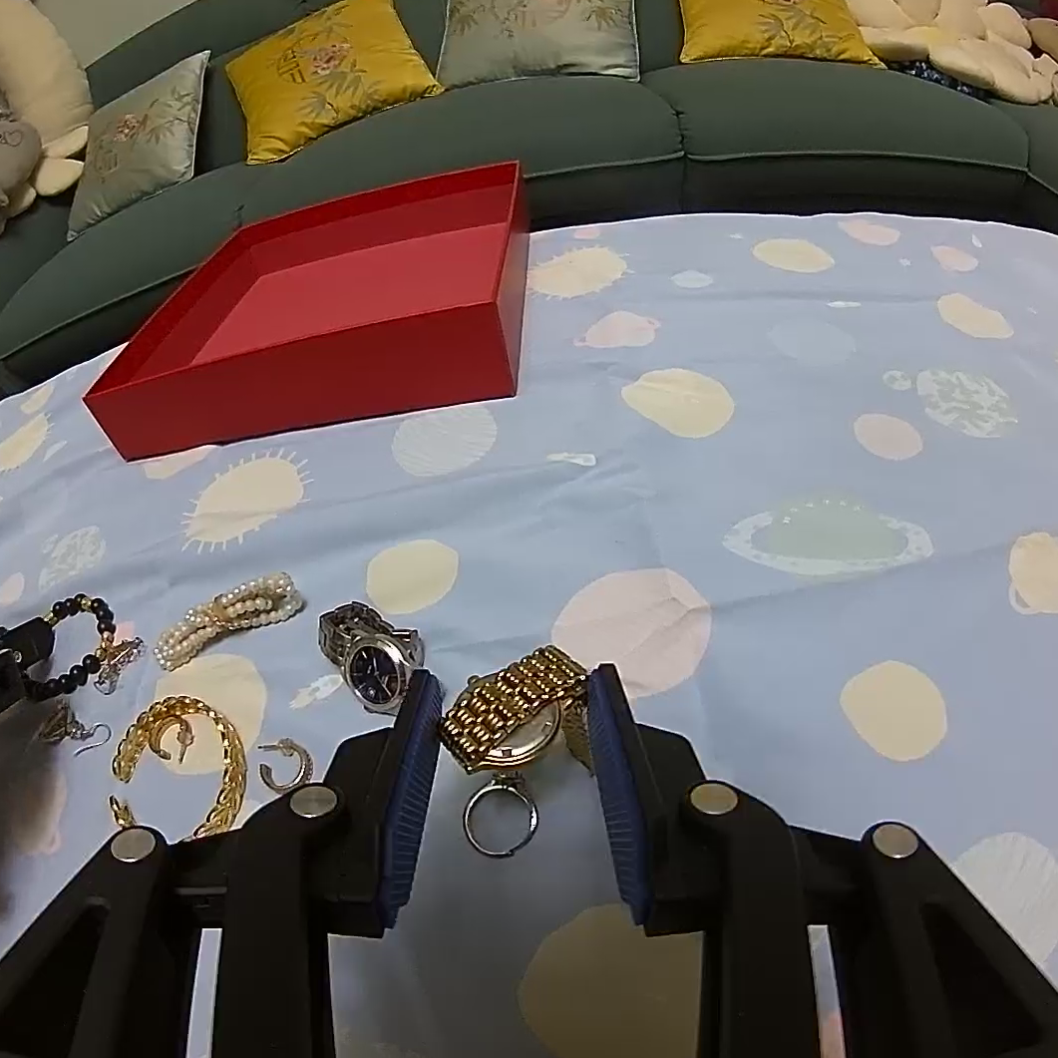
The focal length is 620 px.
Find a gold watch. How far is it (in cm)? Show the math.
Position in the image: (507, 716)
Edge pixels: (511, 663), (516, 768)
Apparent span = sqrt((516 - 511)^2 + (768 - 663)^2) = 105 px
Real span: about 2.2 cm
Depth = focal length * real span / apparent span = 620 * 2.2 / 105 = 13.0 cm
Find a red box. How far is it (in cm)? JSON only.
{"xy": [379, 302], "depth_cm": 37.5}
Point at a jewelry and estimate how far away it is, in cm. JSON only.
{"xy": [268, 599], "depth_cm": 21.4}
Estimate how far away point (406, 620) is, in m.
0.20
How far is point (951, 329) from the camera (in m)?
0.25
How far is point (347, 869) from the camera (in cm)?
6.4
